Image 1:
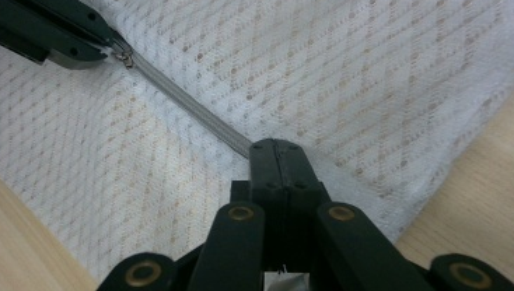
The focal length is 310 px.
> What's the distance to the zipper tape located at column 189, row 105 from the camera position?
approximately 12.1 cm
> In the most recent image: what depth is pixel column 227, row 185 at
approximately 11.5 cm
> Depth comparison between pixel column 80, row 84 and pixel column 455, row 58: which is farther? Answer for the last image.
pixel column 80, row 84
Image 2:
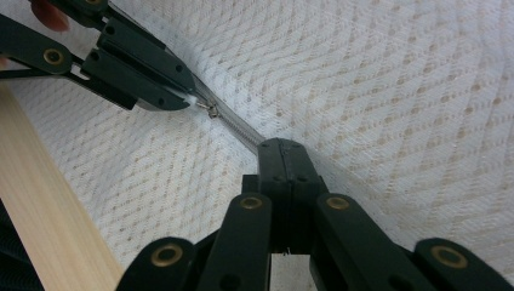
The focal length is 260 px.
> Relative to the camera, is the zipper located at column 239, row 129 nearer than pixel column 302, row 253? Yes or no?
no
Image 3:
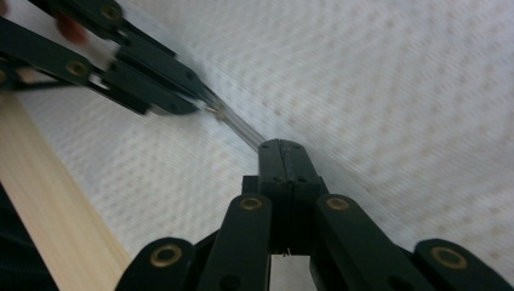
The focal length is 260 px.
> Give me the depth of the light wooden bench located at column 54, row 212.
approximately 16.8 cm
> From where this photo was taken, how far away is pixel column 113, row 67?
approximately 9.9 cm
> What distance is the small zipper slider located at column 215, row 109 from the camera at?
approximately 13.1 cm
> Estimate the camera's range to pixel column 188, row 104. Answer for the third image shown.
approximately 11.4 cm
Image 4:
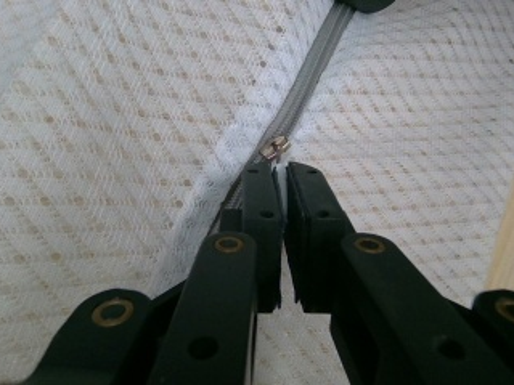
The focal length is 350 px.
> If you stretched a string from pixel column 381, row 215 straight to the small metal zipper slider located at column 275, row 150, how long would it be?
approximately 4.7 cm
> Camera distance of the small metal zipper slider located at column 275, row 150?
approximately 11.7 cm
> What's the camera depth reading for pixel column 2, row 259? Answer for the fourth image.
approximately 10.0 cm
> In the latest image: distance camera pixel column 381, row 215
approximately 12.8 cm
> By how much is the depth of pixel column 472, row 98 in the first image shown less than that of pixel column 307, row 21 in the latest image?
3.8 cm
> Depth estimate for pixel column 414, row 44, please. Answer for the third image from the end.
approximately 10.1 cm
